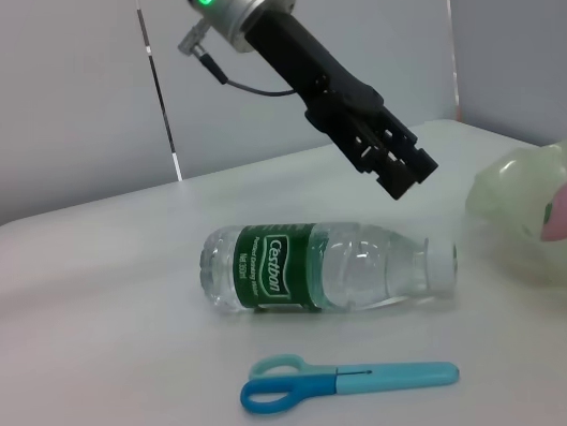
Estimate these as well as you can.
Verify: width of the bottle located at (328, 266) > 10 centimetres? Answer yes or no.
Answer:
No.
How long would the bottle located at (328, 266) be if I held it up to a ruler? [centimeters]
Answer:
Approx. 17.9 centimetres.
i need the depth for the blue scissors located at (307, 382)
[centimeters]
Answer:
Approx. 37.5 centimetres.
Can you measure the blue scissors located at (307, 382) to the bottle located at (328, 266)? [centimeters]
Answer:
Approx. 8.5 centimetres.
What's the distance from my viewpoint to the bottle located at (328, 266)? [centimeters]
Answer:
Approx. 43.6 centimetres.
